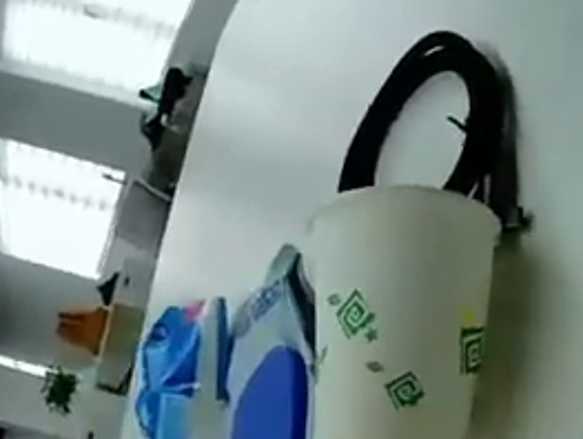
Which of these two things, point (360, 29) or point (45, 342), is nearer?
point (360, 29)

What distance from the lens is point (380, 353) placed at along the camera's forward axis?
13.2 centimetres

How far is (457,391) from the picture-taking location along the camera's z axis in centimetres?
13.2

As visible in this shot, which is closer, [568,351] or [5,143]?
[568,351]

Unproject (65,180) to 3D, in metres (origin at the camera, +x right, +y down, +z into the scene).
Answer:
(-1.756, -0.365, 3.390)

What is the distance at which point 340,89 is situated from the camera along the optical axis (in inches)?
15.66

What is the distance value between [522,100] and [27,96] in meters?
3.163

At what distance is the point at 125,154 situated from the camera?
309.3 centimetres

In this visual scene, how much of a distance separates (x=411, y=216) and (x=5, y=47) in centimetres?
308.4

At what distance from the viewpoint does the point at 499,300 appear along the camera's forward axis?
16.9 cm

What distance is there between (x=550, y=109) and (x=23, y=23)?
290.9cm

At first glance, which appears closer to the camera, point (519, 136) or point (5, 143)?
point (519, 136)

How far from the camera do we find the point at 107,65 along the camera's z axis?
2.572 m

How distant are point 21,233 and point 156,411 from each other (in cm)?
430.8

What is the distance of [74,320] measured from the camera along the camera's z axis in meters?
3.337

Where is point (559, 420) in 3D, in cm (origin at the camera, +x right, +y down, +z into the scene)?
(8.9, 5.9, 12.3)

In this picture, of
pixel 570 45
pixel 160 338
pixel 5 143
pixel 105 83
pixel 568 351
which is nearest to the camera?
pixel 568 351

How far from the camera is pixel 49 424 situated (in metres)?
4.113

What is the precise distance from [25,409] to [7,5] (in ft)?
13.197

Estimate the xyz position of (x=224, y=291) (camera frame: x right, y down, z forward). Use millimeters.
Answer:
(-71, 77, 495)

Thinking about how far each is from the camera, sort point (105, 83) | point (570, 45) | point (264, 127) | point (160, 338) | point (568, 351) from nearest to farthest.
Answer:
1. point (568, 351)
2. point (570, 45)
3. point (160, 338)
4. point (264, 127)
5. point (105, 83)

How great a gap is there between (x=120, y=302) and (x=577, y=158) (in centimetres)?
333.5

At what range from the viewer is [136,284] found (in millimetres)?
3232
